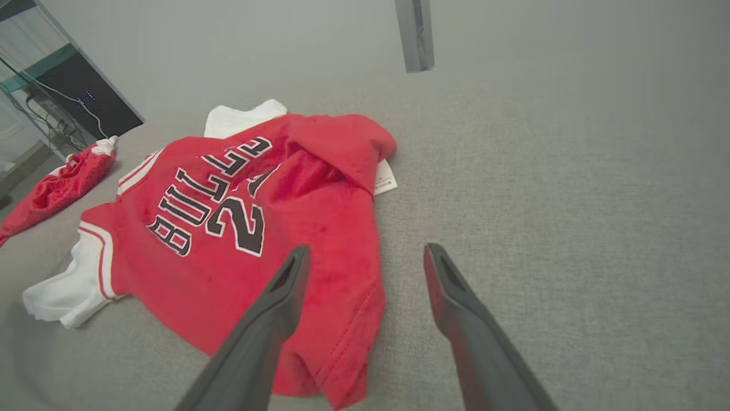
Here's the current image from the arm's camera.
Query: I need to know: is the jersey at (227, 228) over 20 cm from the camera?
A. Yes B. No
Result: A
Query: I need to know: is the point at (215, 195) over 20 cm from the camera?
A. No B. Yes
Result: B
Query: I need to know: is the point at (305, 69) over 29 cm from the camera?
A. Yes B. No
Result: A
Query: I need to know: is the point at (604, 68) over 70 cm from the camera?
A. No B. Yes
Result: A
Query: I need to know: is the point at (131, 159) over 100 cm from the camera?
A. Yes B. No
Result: B
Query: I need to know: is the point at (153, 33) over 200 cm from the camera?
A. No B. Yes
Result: A
